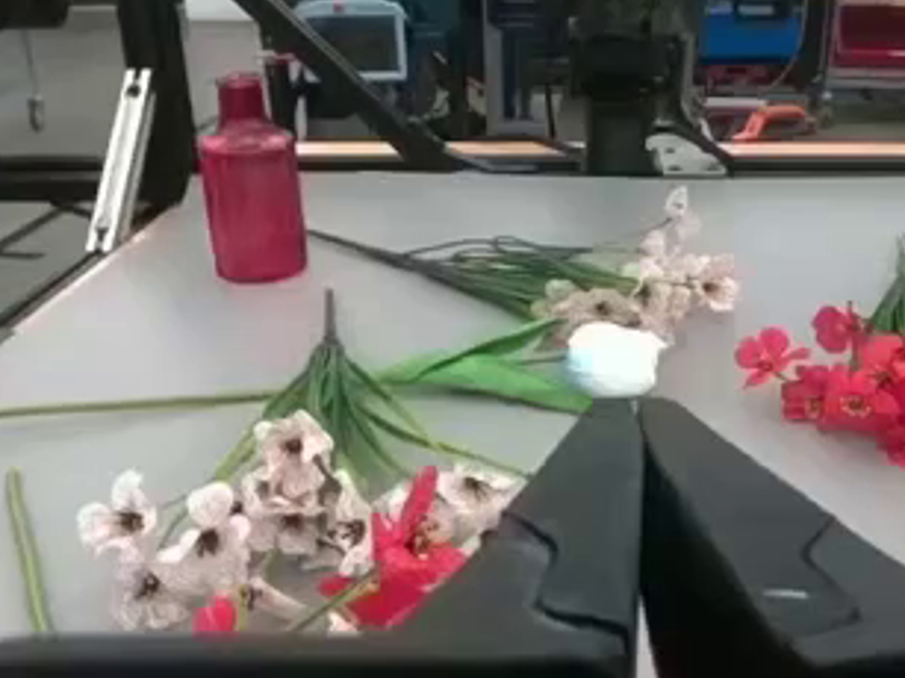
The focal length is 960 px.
Prompt: From the camera's view, to catch the red vase at column 246, row 151 before it topples sideways into the green stem at column 19, row 502, put the support on its left or right side?
Response: Left

Prompt: If the photo is rotated 90 degrees clockwise, which ends up farther left: the green stem at column 19, row 502 or the red vase at column 246, row 151?
Response: The green stem

Prompt: Suppose something hits the green stem at column 19, row 502 on the side opposite the red vase at column 246, row 151. Does the green stem at column 19, row 502 move right or left in the image?
Response: Right

Prompt: Would it be a mistake to say the red vase at column 246, row 151 is farther from the camera than the green stem at column 19, row 502?
Response: No

Prompt: If y counts upward from the bottom of the image, does max(y of the green stem at column 19, row 502, y of the red vase at column 246, row 151) equal the y of the green stem at column 19, row 502?
Response: No

